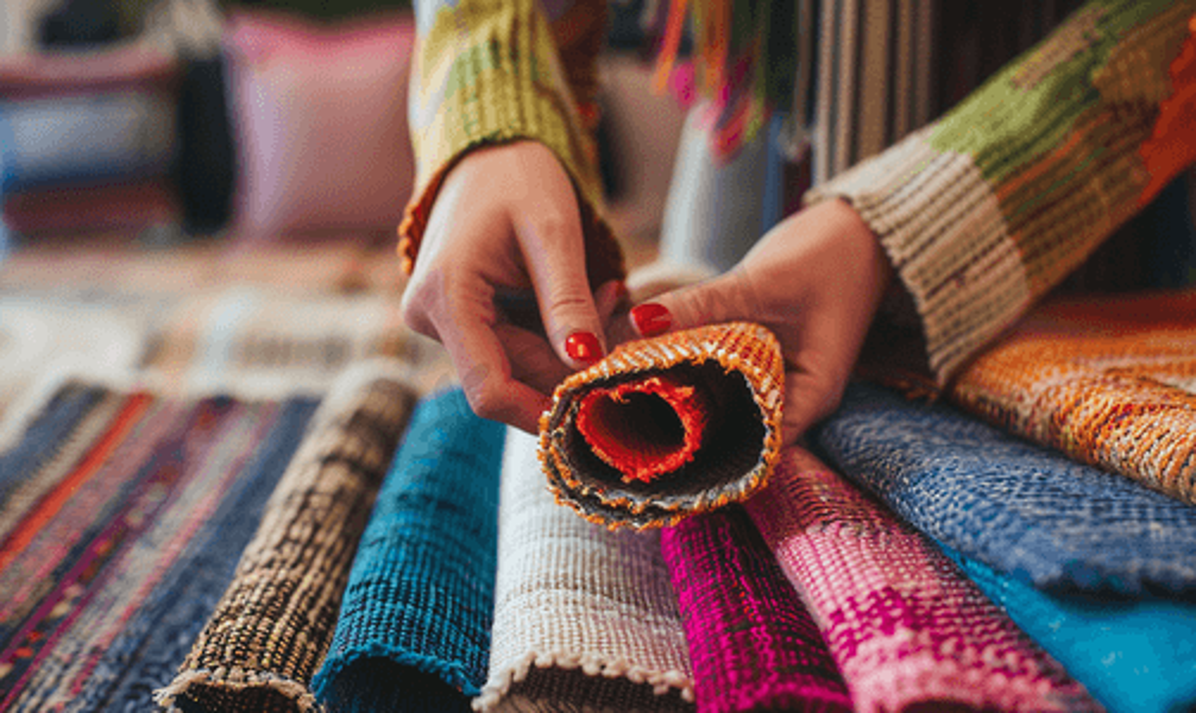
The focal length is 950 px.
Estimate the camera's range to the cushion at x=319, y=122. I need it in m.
About 1.608 m.
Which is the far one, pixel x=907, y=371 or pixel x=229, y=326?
Pixel x=229, y=326.
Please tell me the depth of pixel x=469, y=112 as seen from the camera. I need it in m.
About 0.620 m.
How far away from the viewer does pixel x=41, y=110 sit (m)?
About 1.733 m.
